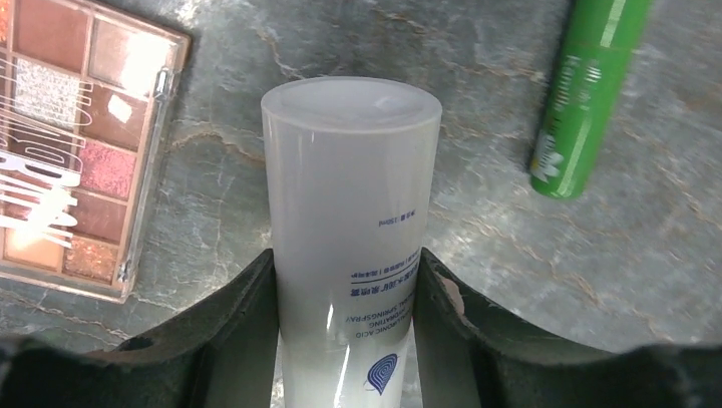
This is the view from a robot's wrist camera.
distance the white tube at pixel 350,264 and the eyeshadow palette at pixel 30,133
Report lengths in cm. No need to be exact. approx 11 centimetres
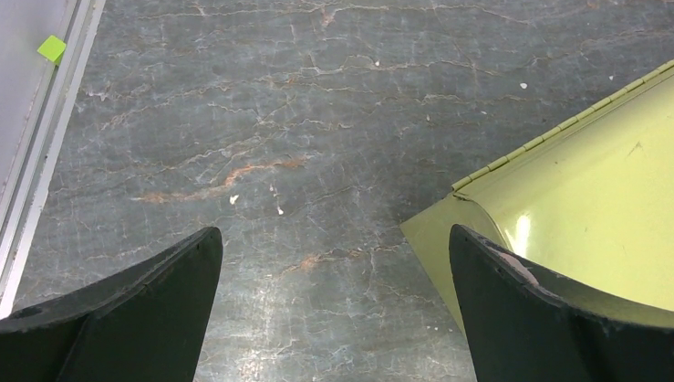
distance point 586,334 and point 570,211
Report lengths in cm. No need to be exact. approx 14 centimetres
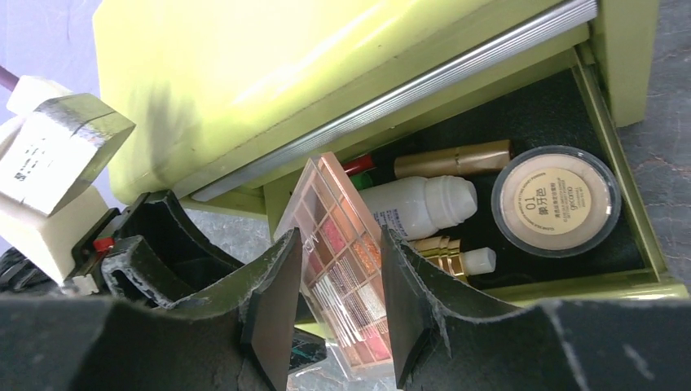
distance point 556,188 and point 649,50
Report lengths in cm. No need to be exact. approx 7 centimetres
